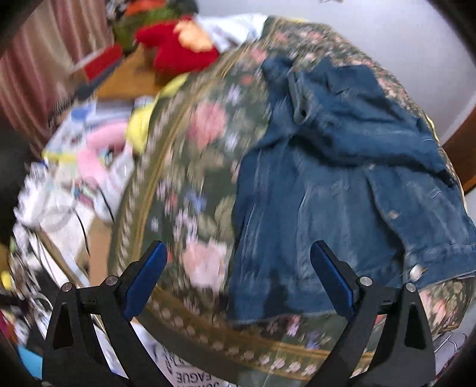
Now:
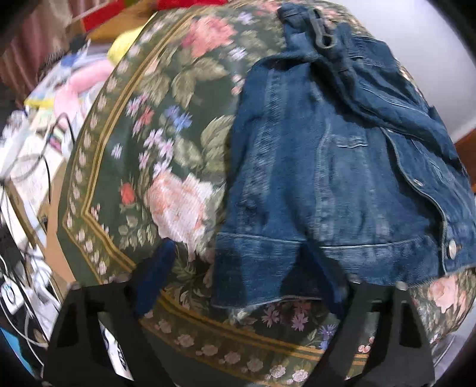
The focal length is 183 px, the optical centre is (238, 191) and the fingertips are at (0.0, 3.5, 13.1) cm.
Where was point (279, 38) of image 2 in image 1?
[265, 107]
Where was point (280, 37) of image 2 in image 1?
[265, 106]
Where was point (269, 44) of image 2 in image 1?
[257, 120]
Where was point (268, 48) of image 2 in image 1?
[256, 125]
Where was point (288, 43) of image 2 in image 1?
[272, 114]
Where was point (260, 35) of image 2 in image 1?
[248, 112]
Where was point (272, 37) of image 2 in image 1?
[259, 109]
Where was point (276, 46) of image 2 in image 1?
[263, 119]
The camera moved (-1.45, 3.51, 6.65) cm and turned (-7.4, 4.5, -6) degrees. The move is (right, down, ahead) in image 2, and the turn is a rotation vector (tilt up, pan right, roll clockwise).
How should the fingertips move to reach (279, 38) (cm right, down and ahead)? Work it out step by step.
Same point in image 1: (265, 107)
Lens distortion: too large to triangulate
Depth ≈ 14.8 cm
Right of the camera ≈ 4.7 cm
Down from the camera ≈ -17.3 cm
From the fingertips = (right, down, depth) − fingertips = (4.7, -17.3, 14.8) − (0.0, 3.5, 13.1) = (4.7, -20.8, 1.7) cm
Between the fingers? no
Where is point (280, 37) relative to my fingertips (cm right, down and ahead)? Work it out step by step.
Same point in image 1: (265, 106)
Lens distortion: too large to triangulate
Depth ≈ 14.9 cm
Right of the camera ≈ 4.8 cm
Down from the camera ≈ -17.5 cm
From the fingertips = (right, down, depth) − fingertips = (4.8, -17.5, 14.9) − (0.0, 3.5, 13.1) = (4.8, -21.0, 1.8) cm
Between the fingers? no
